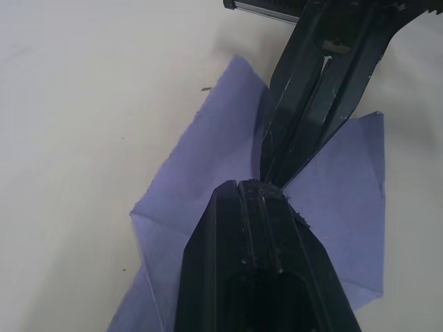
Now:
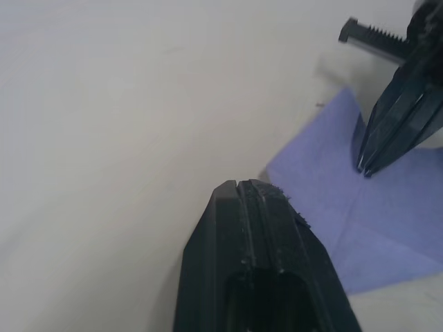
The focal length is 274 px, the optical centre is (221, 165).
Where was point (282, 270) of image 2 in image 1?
on the gripper
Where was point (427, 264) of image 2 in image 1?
[354, 277]
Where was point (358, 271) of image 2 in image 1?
hidden
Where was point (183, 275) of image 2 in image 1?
on the gripper
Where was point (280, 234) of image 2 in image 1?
on the gripper
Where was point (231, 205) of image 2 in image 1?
on the gripper
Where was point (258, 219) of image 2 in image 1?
on the gripper
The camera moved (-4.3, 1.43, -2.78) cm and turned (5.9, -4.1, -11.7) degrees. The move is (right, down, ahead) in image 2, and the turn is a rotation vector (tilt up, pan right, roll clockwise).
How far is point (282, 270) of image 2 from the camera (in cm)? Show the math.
Match in image 1: it moves with the camera, so can't triangulate
Depth ~ 5.5 cm
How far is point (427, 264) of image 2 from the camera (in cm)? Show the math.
Match in image 1: (354, 277)
Lens distortion: small
With the camera's turn undone = (354, 277) rotated by (-5.9, 4.1, 11.7) degrees = (356, 346)
Shift in y = 346 - 264 = 82 px
Pixels from centre = 346 - 165 = 181 px
Depth = (focal length * move down - pixels from centre * move ahead) / shift = (274 * 1.43 - 181 * (-2.78)) / 82 = (391.82 - (-503.18)) / 82 = 895 / 82 = 10.9 cm
